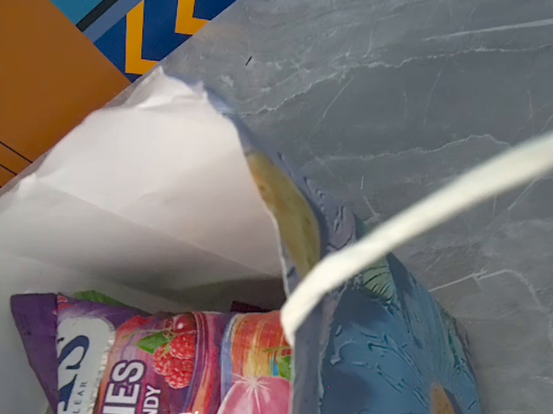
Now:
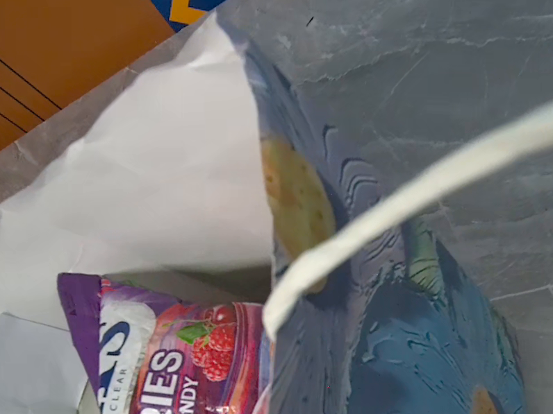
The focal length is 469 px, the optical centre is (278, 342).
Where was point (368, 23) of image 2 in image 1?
[299, 57]
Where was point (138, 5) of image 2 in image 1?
[95, 62]
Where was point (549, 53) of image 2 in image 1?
[457, 66]
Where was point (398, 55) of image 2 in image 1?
[327, 82]
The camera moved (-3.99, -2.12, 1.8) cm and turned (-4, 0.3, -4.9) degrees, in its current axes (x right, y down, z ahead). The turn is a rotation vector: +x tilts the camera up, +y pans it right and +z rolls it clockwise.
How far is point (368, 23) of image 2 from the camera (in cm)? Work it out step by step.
Match in image 1: (299, 57)
Lens distortion: small, but non-square pixels can throw off triangulation
Depth ≈ 43.2 cm
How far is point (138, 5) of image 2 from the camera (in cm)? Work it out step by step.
Match in image 1: (95, 62)
Lens distortion: small, but non-square pixels can throw off triangulation
Depth ≈ 54.4 cm
